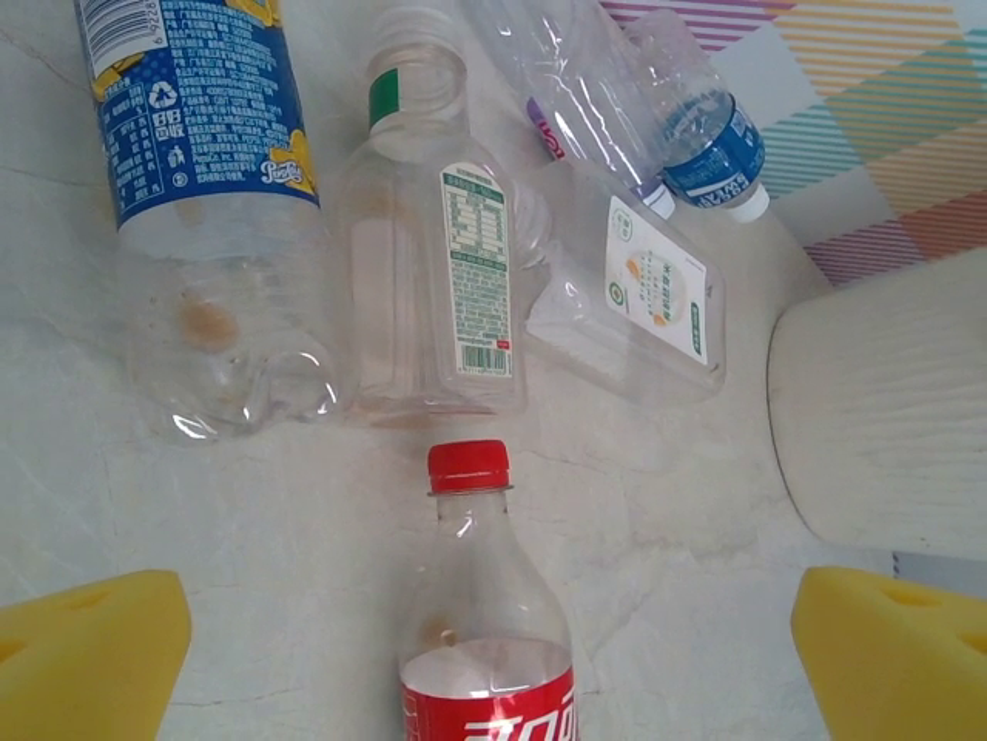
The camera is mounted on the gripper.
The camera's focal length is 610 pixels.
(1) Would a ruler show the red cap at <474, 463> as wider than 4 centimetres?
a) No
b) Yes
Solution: a
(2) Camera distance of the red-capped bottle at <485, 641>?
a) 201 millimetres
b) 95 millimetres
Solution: a
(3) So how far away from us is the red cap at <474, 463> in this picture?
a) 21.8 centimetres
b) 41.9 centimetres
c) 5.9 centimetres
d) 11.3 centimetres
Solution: a
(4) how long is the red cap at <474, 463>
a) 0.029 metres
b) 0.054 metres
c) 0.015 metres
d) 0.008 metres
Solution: a
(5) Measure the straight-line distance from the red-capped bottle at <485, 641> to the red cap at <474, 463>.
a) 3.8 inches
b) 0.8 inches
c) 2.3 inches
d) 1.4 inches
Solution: c
